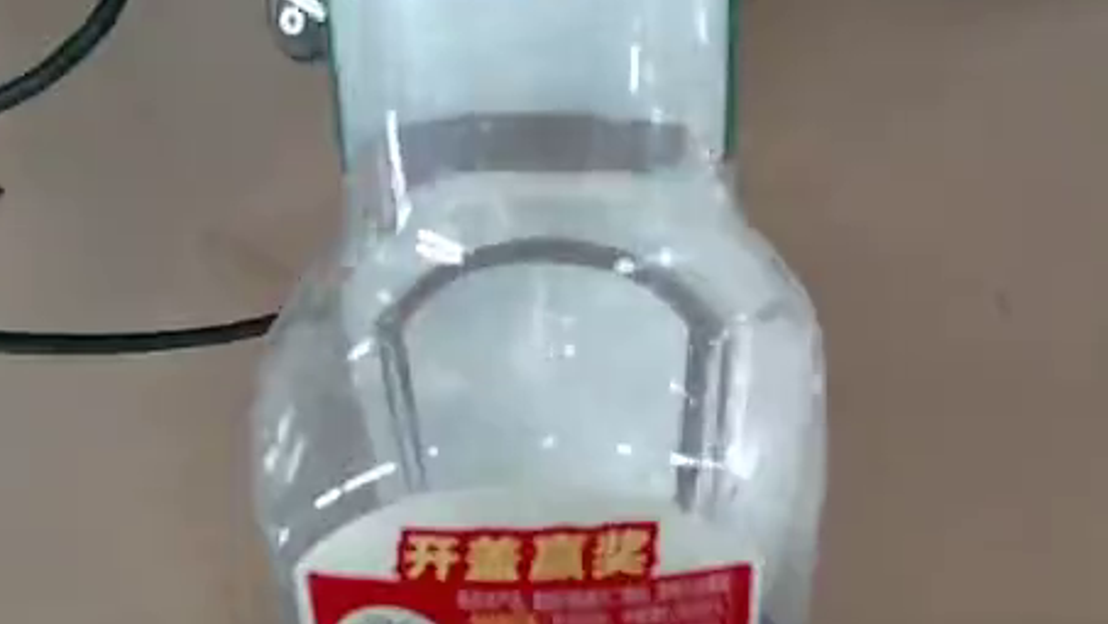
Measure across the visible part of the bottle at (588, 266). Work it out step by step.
True span ≈ 5.5 cm
Edge pixels: (324, 266), (783, 266)
Apparent span = 783 − 324 = 459 px
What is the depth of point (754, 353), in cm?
10.7
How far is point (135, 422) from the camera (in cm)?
67.8
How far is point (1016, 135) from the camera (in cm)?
47.1
